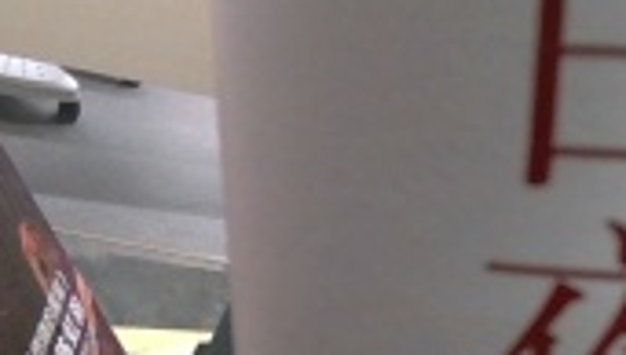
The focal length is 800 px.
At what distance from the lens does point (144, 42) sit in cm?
139.0

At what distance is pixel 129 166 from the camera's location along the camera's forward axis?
180.5cm

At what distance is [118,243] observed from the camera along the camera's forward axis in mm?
1539

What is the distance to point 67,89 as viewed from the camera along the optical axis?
1.856 m

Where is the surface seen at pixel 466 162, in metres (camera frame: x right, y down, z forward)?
(0.010, -0.001, 0.049)

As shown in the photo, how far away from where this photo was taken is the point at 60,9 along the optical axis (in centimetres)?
133.0

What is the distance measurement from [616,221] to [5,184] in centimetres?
17.7

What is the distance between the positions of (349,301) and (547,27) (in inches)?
0.86

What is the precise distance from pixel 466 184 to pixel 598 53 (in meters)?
0.011

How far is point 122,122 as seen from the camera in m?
1.978

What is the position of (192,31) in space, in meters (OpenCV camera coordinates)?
(-0.200, -0.244, 1.398)

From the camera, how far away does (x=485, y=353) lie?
5.2 centimetres

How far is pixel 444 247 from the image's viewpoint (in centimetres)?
5.1

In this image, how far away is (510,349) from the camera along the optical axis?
51mm

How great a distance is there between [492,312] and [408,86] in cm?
1.6

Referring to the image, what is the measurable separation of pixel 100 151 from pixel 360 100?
1835 mm

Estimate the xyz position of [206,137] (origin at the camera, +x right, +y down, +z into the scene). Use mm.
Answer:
(-263, -98, 2067)
